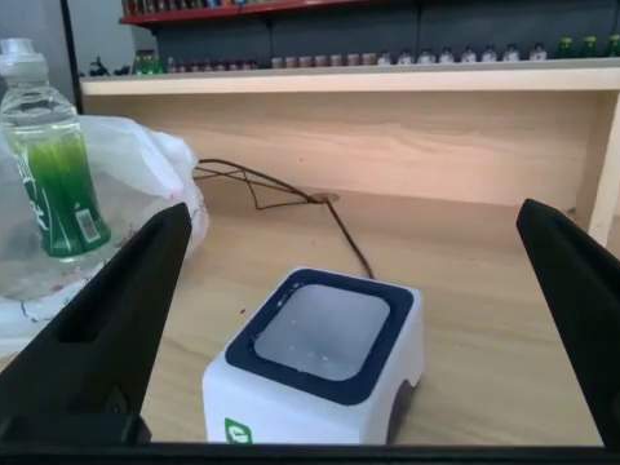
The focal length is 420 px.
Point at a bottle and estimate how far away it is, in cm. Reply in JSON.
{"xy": [54, 175], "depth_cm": 44.4}
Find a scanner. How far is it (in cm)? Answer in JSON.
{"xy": [318, 362], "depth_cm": 22.7}
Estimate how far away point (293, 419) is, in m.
0.20
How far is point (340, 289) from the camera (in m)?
0.28
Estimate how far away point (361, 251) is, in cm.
47.5
